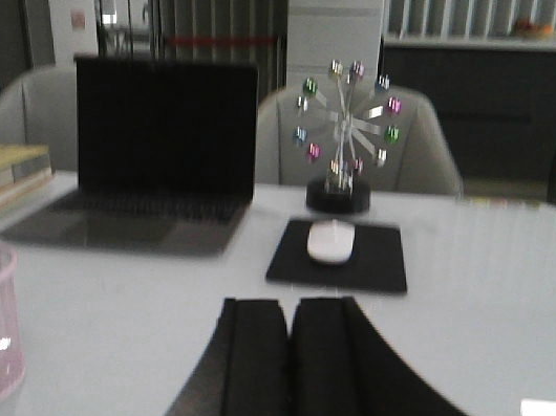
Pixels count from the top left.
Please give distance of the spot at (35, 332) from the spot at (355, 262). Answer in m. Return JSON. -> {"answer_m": 0.357}
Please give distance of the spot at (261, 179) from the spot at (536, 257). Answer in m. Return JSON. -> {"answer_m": 0.525}
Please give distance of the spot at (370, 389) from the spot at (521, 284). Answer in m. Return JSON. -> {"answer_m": 0.580}
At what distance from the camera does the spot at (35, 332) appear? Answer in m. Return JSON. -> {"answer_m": 0.490}
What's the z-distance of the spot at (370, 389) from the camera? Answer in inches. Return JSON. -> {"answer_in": 3.3}
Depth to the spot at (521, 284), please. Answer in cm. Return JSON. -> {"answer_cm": 59.7}
